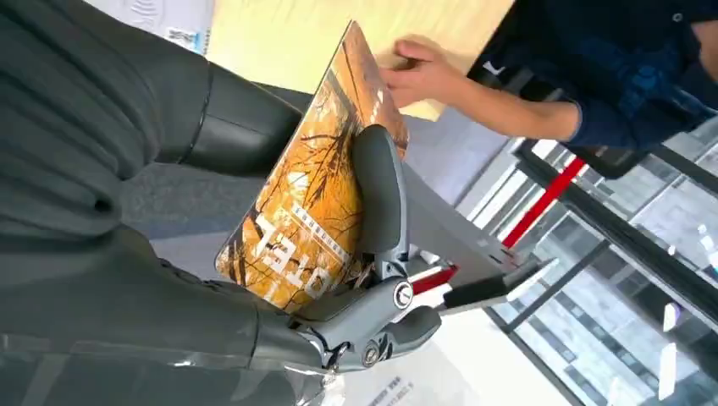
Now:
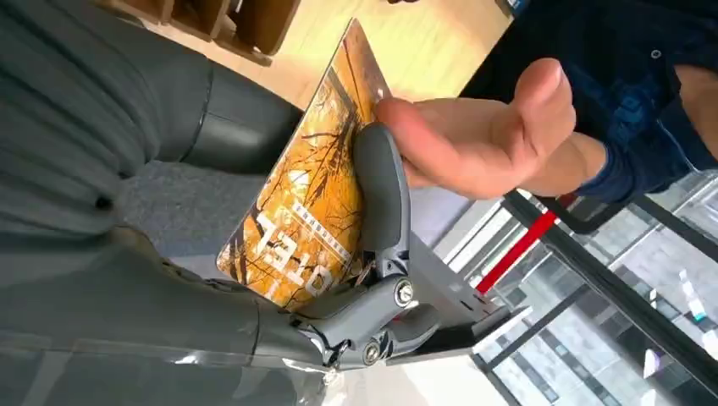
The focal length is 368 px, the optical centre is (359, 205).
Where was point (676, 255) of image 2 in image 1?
[694, 210]
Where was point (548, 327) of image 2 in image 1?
[564, 290]
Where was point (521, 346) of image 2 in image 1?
[538, 309]
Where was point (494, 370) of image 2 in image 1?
[515, 330]
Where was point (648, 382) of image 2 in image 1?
[667, 337]
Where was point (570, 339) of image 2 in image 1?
[586, 301]
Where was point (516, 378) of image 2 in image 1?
[535, 339]
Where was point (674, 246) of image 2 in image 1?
[692, 201]
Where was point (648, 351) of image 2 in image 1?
[668, 306]
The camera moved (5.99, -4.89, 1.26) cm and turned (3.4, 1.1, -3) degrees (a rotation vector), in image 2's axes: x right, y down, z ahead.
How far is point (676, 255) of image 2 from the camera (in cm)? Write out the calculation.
Match in image 1: (694, 210)
Lens distortion: small
With the camera's turn undone = (694, 210) rotated by (-3.4, -1.1, 3) degrees = (681, 249)
Parallax in y = 249 - 255 = -6 px, too small to triangulate
Estimated depth ≈ 309.2 cm
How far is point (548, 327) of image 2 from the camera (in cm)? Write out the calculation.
Match in image 1: (564, 290)
Lens distortion: small
With the camera's turn undone = (564, 290) rotated by (-3.4, -1.1, 3) degrees = (553, 323)
Parallax in x = 553 - 548 = 5 px, too small to triangulate
Estimated depth ≈ 351.0 cm
